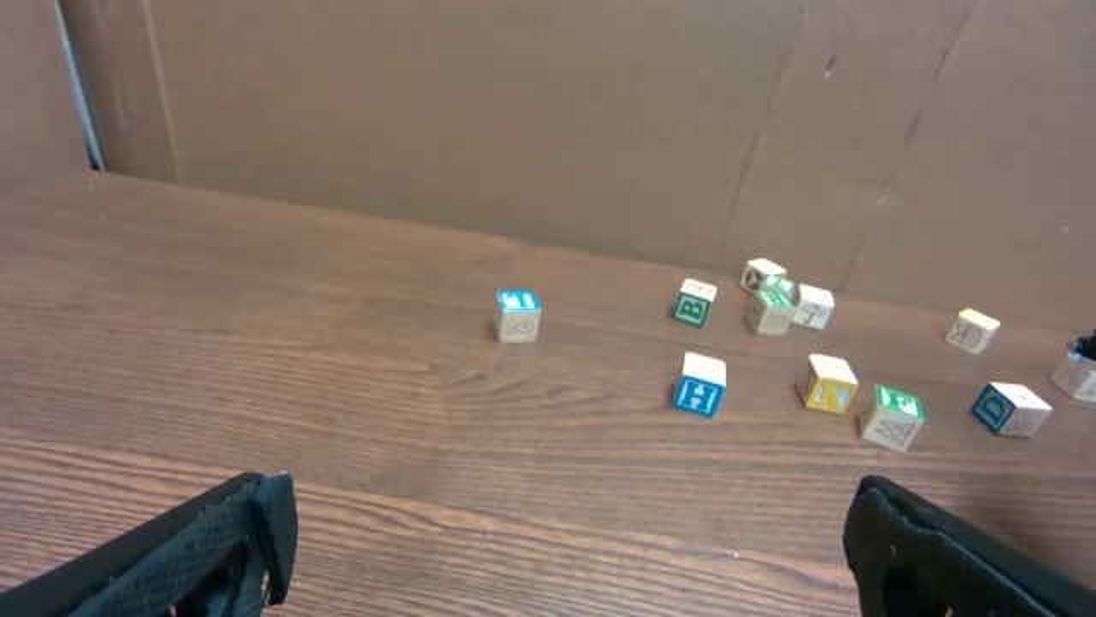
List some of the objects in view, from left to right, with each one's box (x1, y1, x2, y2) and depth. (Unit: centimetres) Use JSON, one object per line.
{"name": "white letter block", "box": [495, 290, 541, 343], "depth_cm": 43.1}
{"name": "white letter block", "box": [673, 353, 726, 418], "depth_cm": 38.7}
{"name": "white letter block", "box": [673, 279, 718, 327], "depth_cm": 50.1}
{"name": "white letter block", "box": [740, 259, 788, 293], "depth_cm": 57.5}
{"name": "white letter block", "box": [743, 291, 795, 334], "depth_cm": 50.4}
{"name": "white letter block", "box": [793, 285, 834, 329], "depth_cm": 52.7}
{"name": "white letter block", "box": [796, 353, 858, 413], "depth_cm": 41.2}
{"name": "white letter block", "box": [858, 384, 925, 452], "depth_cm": 38.5}
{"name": "white letter block", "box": [945, 308, 1000, 353], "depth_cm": 53.8}
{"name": "white letter block", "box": [973, 382, 1051, 437], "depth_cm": 42.1}

